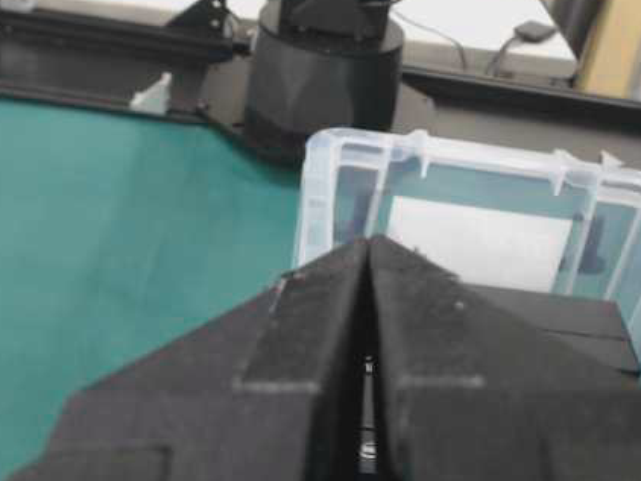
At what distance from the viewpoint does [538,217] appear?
505mm

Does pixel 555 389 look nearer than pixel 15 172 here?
Yes

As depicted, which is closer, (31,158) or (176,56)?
(31,158)

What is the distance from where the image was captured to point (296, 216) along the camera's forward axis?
741mm

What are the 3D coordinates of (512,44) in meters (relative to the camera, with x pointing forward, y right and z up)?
(1.230, 0.239, 0.245)

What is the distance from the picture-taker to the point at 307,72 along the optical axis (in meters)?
0.80

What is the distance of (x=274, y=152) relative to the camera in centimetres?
80.5

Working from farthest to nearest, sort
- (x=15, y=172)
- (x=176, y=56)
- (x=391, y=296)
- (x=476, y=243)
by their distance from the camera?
(x=176, y=56), (x=15, y=172), (x=476, y=243), (x=391, y=296)

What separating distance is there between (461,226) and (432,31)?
758 mm

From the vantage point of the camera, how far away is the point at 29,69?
936 millimetres

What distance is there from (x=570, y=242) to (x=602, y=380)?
0.43m

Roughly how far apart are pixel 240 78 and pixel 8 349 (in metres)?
0.41

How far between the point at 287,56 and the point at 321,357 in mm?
717

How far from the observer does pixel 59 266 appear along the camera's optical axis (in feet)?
2.19

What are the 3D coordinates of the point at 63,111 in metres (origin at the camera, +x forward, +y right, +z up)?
(0.870, -0.224, 0.112)

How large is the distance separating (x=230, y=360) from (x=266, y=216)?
638mm

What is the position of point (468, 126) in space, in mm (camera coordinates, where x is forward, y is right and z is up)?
(954, 142, 111)

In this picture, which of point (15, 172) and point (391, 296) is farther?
point (15, 172)

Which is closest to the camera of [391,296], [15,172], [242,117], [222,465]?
[222,465]

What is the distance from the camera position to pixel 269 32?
805mm

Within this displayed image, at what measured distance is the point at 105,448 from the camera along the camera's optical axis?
0.08m

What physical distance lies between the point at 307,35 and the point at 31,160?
0.791 ft

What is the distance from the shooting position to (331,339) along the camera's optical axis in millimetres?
110
